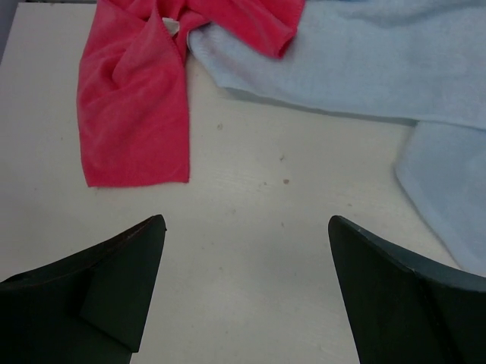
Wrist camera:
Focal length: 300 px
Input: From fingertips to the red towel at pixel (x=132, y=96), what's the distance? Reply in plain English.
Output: roughly 31.6 cm
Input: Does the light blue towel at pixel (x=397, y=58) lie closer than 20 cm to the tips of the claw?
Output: no
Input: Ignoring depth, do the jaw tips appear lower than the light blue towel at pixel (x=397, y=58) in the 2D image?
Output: yes
